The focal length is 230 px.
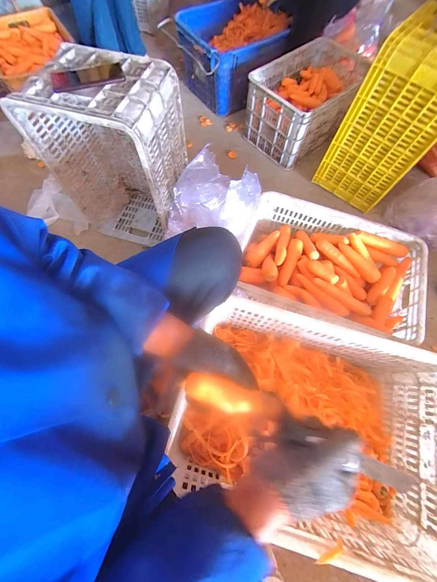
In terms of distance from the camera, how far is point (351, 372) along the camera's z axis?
0.749 m

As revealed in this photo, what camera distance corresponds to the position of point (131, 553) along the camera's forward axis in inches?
9.03

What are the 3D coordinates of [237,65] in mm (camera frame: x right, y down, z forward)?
(89, -1061, 1080)

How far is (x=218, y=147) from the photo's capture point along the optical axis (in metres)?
1.280

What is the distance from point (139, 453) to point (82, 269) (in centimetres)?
25.6

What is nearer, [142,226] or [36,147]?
[36,147]

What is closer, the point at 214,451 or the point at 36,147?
the point at 214,451

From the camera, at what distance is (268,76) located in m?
1.046

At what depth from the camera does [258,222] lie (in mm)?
873

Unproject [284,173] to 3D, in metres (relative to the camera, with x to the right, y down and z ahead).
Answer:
(0.337, -0.599, 1.167)

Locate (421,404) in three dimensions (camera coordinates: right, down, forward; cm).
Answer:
(52.7, 29.4, 59.8)

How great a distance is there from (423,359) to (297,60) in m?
1.402

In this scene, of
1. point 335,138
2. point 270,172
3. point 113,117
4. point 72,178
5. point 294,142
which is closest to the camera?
point 113,117

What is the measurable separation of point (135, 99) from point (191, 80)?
3.349ft

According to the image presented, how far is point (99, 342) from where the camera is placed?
0.247m

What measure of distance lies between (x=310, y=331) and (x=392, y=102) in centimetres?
79.6

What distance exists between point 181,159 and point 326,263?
61.7 cm

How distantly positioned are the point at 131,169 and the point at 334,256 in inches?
34.04

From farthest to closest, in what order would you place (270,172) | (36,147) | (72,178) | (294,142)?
(270,172) → (294,142) → (72,178) → (36,147)

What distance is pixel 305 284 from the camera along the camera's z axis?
0.709 m

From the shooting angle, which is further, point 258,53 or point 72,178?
point 258,53

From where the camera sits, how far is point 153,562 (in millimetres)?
223

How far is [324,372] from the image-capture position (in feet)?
2.305
